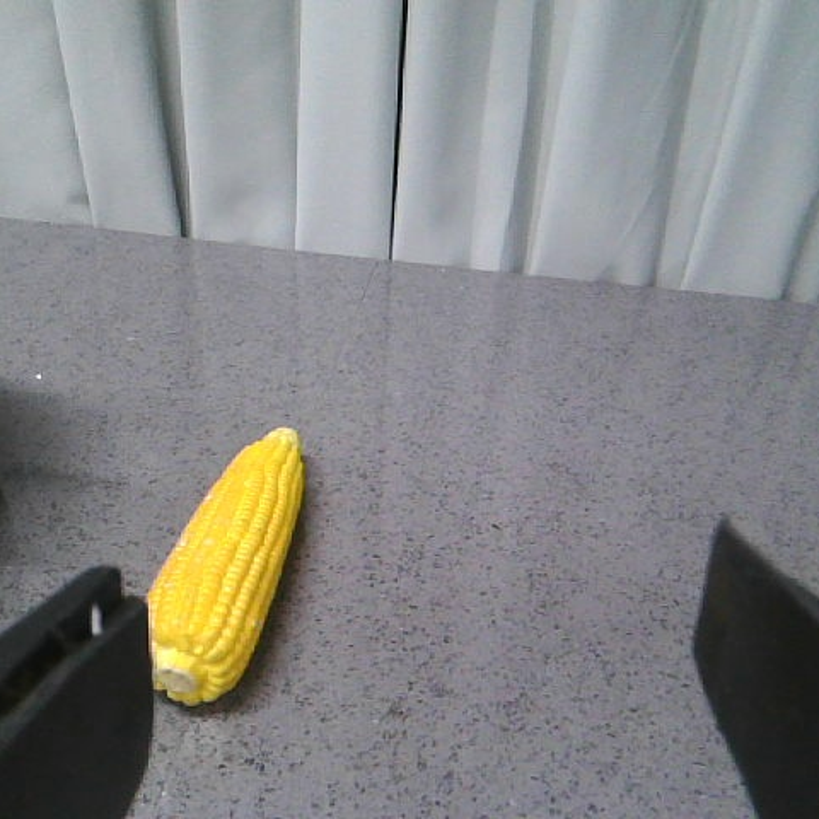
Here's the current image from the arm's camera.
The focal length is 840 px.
Input: If the camera turned away from the corn by mistake, from which edge of the view would the corn leave, right or left?
Output: left
Input: For the quickest grab of the corn, should the gripper parked at the right or left edge of the picture be used?
Output: left
